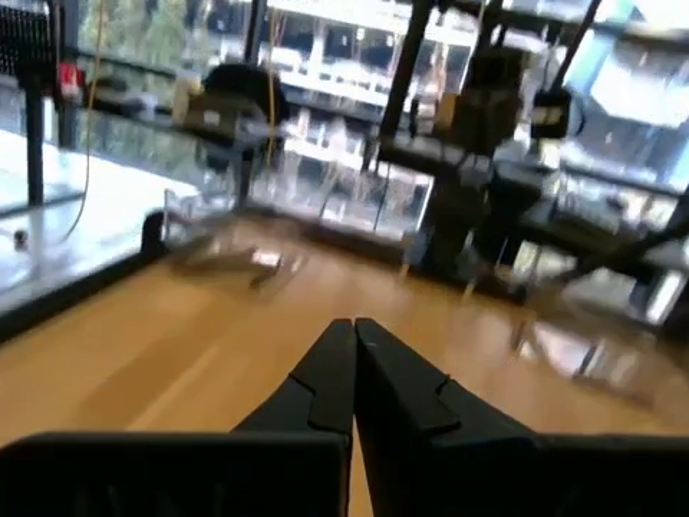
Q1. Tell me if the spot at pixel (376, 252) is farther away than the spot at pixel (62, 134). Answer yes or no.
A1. no

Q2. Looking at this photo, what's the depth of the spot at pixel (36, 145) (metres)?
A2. ~2.95 m

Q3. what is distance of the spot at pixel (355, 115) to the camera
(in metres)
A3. ~3.30 m

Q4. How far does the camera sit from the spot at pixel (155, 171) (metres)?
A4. ~3.68 m

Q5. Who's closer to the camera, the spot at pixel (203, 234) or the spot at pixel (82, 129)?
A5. the spot at pixel (203, 234)

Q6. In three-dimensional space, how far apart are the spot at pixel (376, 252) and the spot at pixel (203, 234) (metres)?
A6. ~0.30 m

